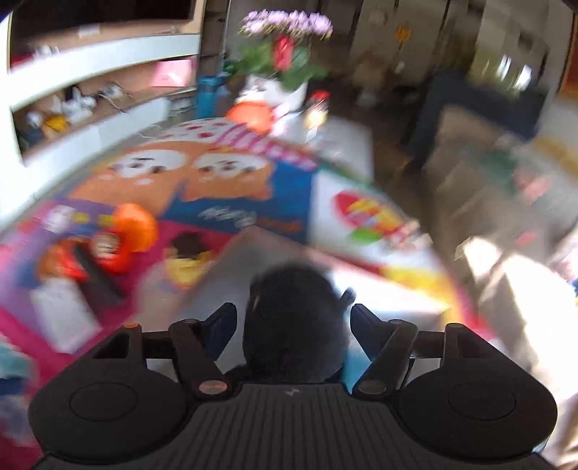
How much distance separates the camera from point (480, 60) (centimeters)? 134.9
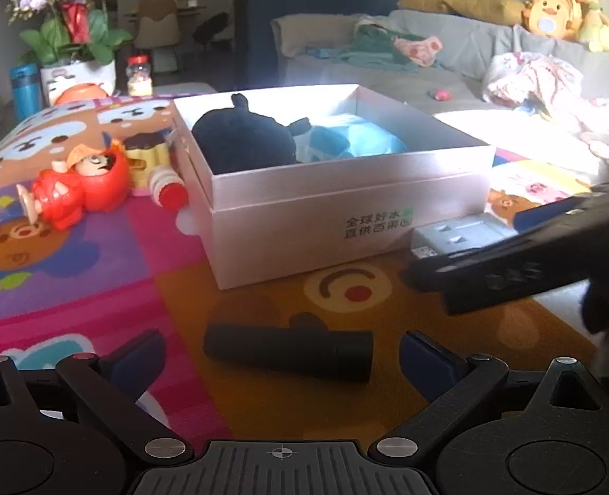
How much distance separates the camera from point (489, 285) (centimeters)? 14.0
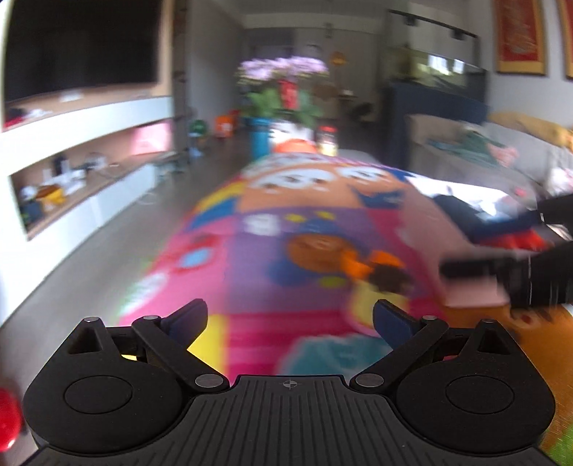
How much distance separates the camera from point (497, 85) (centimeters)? 156.7
